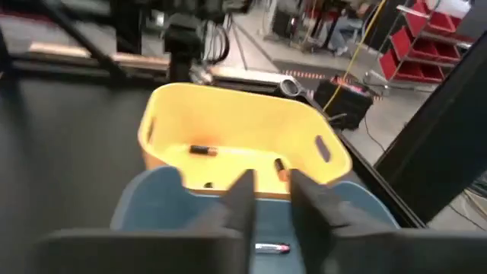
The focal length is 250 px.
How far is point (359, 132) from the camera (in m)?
2.609
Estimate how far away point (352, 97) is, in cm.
244.0
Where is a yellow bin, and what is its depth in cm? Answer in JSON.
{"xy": [261, 129], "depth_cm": 47.8}
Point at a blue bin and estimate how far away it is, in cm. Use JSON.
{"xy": [157, 206], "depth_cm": 26.4}
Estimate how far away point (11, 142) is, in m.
0.372
